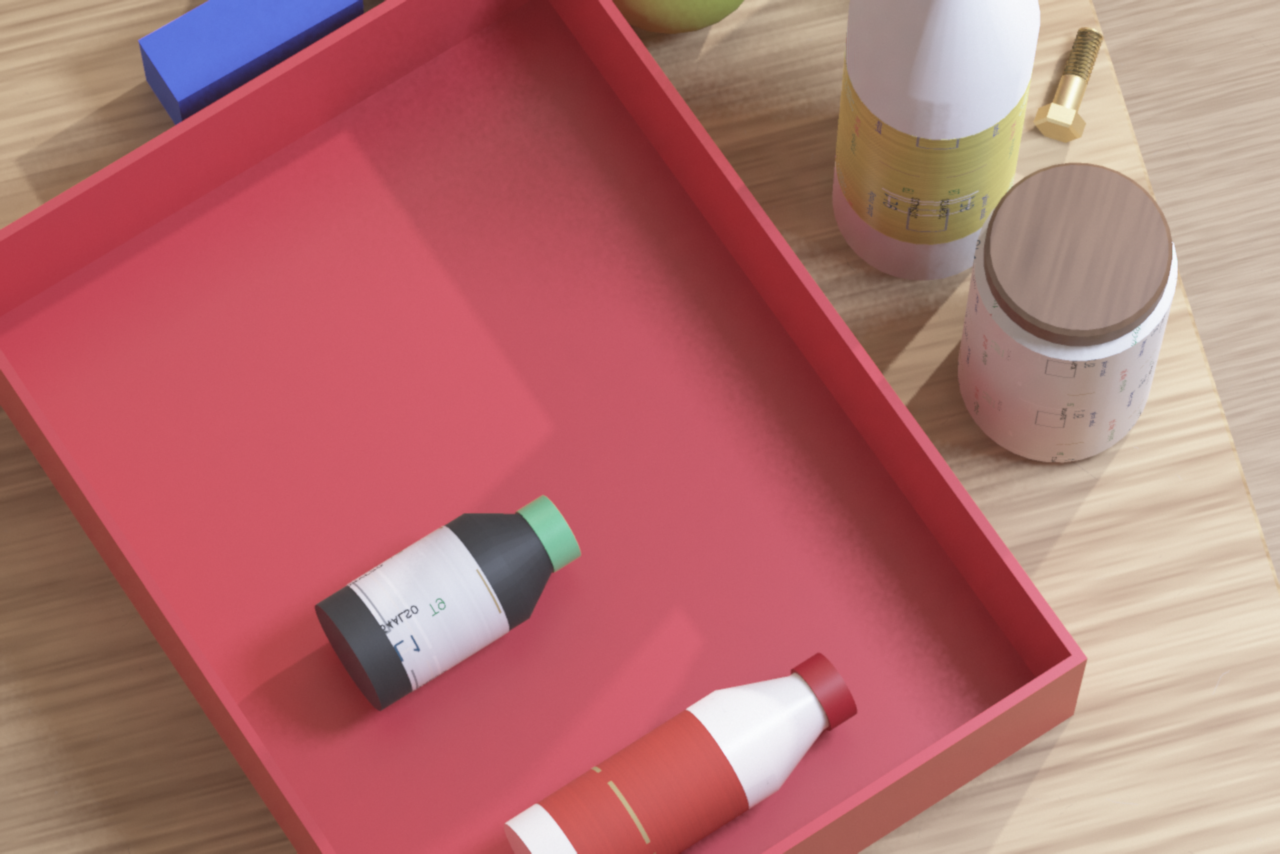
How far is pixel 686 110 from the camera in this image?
91.37 inches

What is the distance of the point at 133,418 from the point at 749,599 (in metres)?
0.271

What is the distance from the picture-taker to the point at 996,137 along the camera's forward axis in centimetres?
225.3

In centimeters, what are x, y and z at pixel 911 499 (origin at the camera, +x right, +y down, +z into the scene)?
(11.4, 3.0, 233.1)

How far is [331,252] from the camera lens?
93.54 inches

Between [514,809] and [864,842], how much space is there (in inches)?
5.69

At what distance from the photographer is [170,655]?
7.553 feet

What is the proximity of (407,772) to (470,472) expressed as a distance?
0.439 ft

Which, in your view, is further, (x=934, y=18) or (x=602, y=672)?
(x=602, y=672)

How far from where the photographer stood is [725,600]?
2.321m

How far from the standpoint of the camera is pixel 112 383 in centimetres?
235.4

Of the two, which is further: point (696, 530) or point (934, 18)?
point (696, 530)

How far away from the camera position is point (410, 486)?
2.338 metres

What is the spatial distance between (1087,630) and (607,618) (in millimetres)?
200

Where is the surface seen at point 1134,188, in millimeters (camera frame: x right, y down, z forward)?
(198, -96, 2234)

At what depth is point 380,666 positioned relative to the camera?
7.423ft
